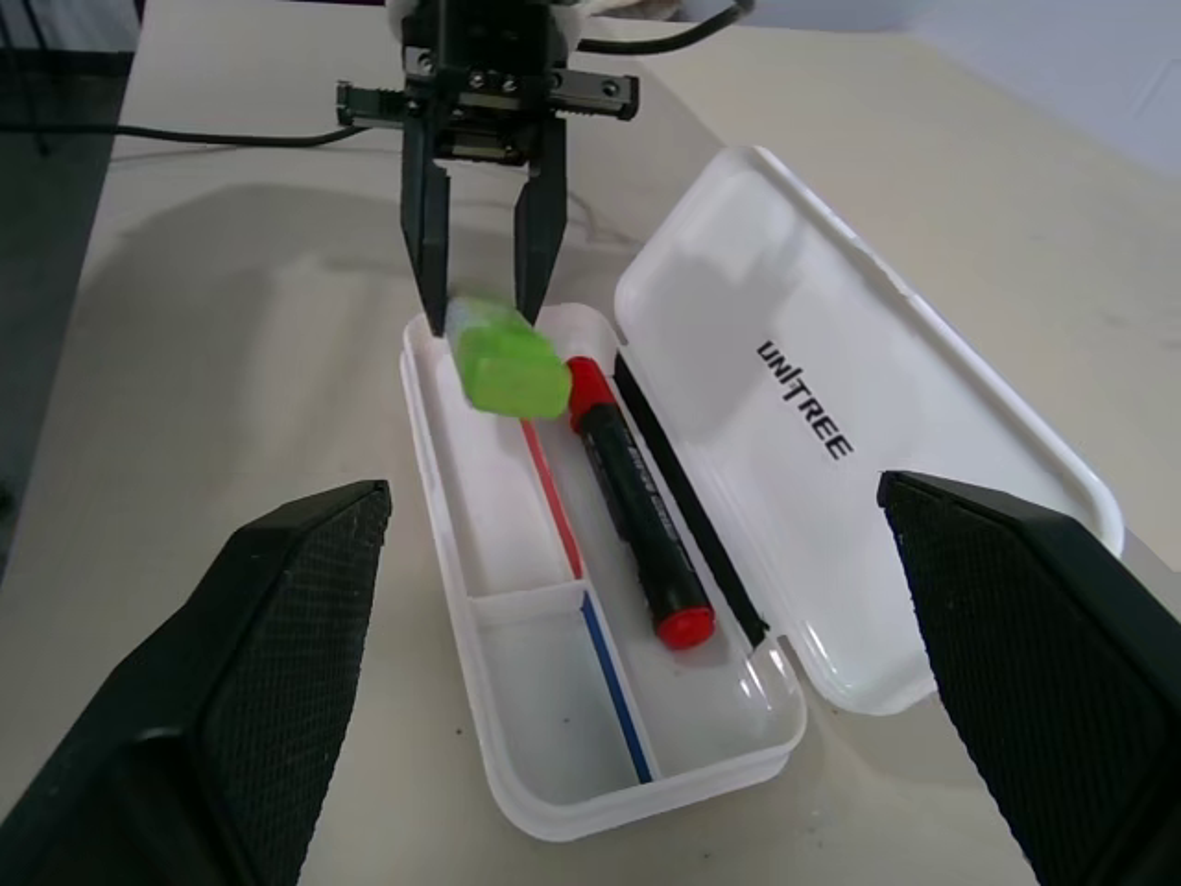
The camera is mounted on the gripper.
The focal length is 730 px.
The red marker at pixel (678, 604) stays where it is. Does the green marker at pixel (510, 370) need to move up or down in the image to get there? down
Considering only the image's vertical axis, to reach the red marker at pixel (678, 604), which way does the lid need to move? down
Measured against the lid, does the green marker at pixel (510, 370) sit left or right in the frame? left
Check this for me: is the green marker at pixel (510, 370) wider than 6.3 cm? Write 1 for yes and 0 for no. 0
